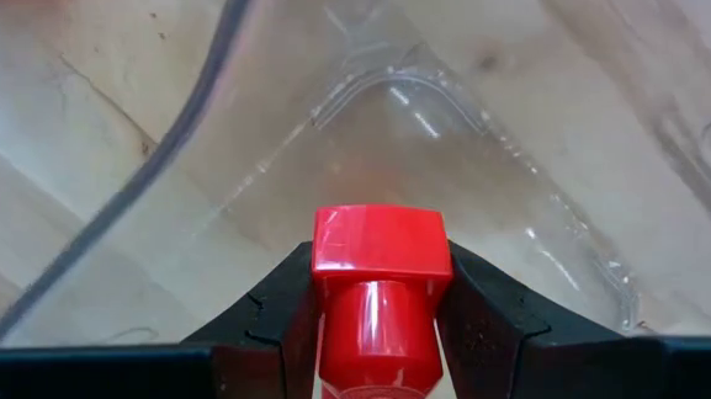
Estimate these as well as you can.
0.3 m — is the spot at pixel (x=256, y=218) closer than that to the camera? Return JSON.
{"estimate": true}
Where along the depth axis is the red brick @ (x=381, y=282), counting from the camera? In m, please. Return JSON.
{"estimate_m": 0.085}
Need depth of the spot at pixel (x=65, y=123) from the camera. In m, please. Return JSON.
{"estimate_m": 0.138}
Tell me which of the spot at pixel (x=584, y=303) and the spot at pixel (x=207, y=386) sits nearer to the lens. Return JSON.
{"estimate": "spot at pixel (x=207, y=386)"}
Depth reading at the spot at pixel (x=132, y=323)? In m, please. Return JSON.
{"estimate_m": 0.163}
distance camera the spot at pixel (x=608, y=147)
In m, please. Return JSON.
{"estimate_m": 0.134}
